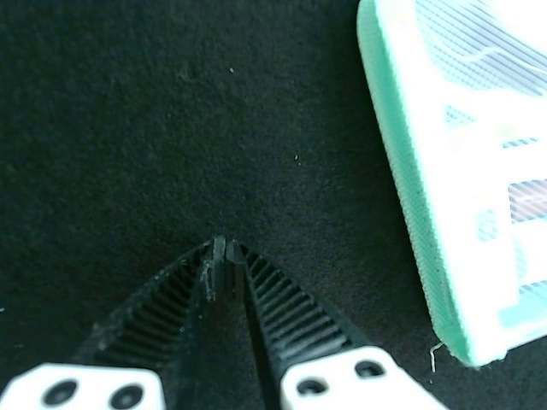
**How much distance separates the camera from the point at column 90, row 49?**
around 140 mm

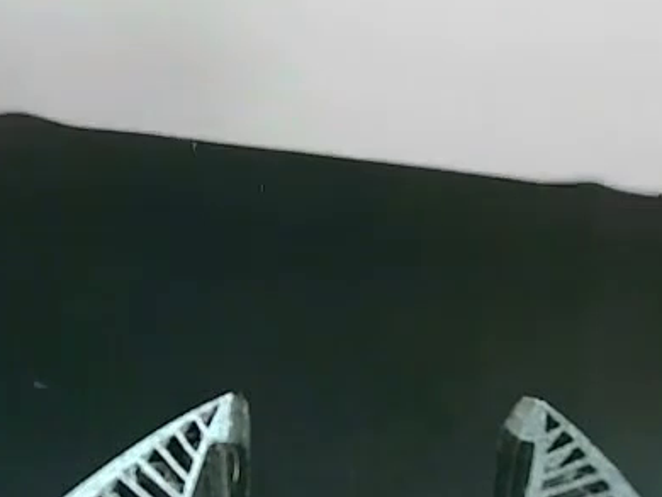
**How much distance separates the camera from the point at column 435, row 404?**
around 461 mm

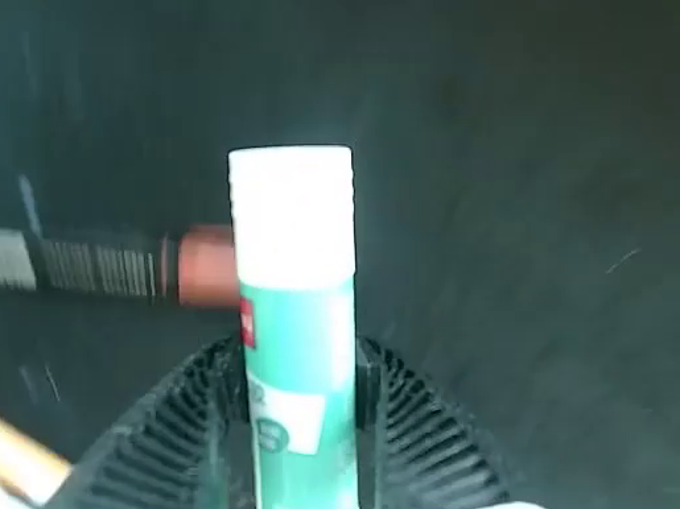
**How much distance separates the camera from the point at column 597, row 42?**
around 255 mm

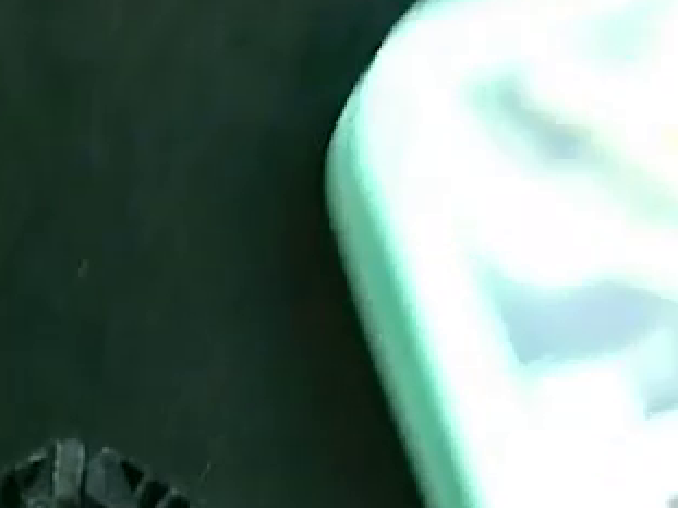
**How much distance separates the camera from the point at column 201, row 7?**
around 188 mm

